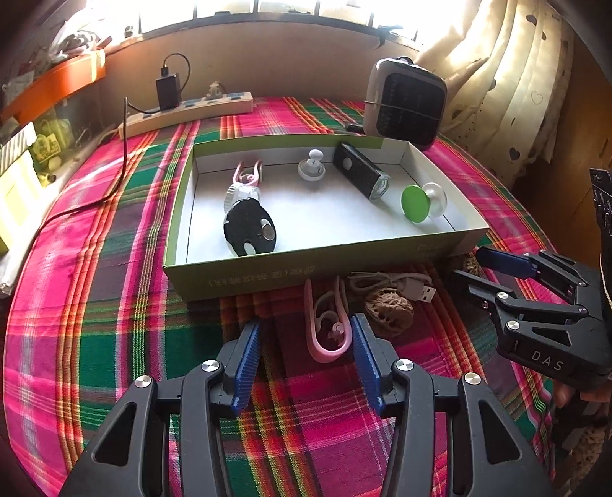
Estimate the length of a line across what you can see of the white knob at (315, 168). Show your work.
Physical size ≈ 2.2 cm
Edges: (306, 159), (323, 176)
Size in the image = sqrt((323 - 306)^2 + (176 - 159)^2) = 24 px
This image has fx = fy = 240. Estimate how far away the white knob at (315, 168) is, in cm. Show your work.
Depth = focal length * physical size / size in the image = 240 * 2.2 / 24 = 22.0 cm
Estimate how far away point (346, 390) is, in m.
0.11
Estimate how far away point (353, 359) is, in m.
0.12
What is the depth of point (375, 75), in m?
0.23
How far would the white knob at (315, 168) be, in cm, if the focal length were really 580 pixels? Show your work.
Depth = focal length * physical size / size in the image = 580 * 2.2 / 24 = 53.2 cm
